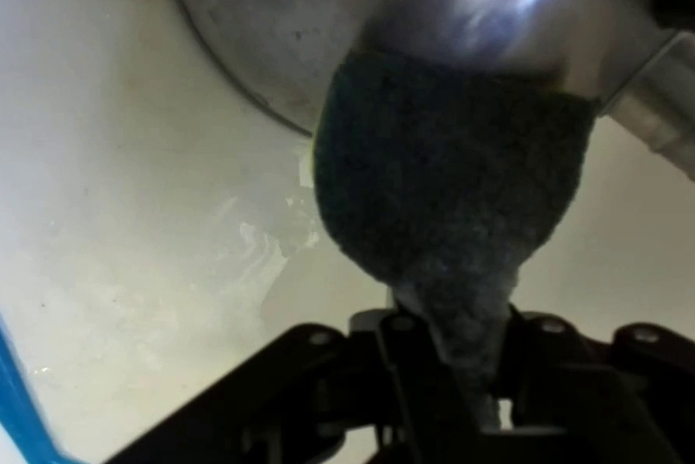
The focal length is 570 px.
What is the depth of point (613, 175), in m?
0.30
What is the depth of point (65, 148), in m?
0.22
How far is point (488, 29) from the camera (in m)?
0.13
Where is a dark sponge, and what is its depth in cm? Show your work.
Position in the image: (450, 148)
Edge pixels: (314, 174), (547, 238)
Apparent span = √((547 - 314)² + (238 - 174)²) = 242 px
Real span ≈ 5.6 cm
Depth = focal length × real span / apparent span = 570 × 5.6 / 242 = 13.2 cm
